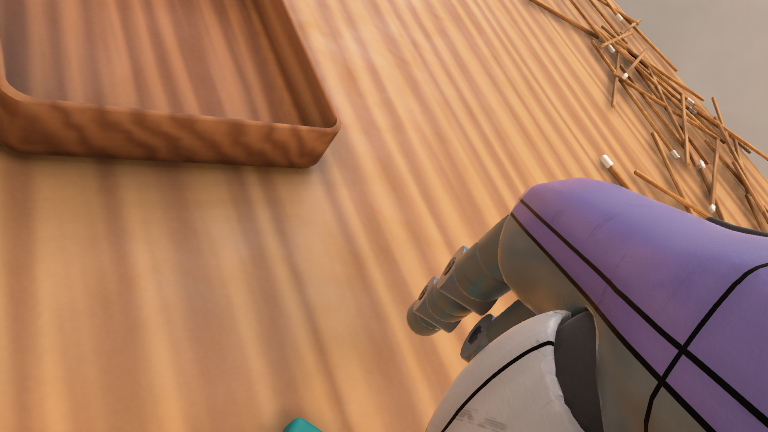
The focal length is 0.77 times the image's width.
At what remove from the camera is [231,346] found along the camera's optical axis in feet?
0.715

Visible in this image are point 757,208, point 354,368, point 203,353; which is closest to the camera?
point 203,353

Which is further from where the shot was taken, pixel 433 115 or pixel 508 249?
pixel 433 115

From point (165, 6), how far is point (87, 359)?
20.0 centimetres

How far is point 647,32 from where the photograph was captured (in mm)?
2064

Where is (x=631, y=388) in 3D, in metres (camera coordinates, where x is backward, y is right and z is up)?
(-0.069, 0.029, -0.020)

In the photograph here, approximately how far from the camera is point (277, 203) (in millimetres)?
274

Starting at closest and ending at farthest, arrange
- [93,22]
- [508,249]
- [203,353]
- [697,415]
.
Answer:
1. [697,415]
2. [508,249]
3. [203,353]
4. [93,22]

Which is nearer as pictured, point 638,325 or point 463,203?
point 638,325

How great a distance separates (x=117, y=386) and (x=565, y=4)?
0.698 metres

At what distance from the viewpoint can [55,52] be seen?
10.03 inches

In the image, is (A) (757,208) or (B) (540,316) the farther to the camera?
(A) (757,208)

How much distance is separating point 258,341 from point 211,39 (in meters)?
0.174

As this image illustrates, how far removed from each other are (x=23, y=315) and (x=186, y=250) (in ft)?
0.200

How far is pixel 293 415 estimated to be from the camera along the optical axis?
214 millimetres

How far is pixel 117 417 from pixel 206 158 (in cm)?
11.5

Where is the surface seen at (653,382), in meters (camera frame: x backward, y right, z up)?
(-0.067, 0.030, -0.019)

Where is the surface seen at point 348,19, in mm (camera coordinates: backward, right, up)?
(-416, -25, 137)

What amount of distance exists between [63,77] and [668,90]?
0.657 metres

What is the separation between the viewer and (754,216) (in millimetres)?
602

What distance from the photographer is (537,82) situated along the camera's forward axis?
1.737ft

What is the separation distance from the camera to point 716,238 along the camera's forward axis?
8.0 cm

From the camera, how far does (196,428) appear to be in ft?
0.636
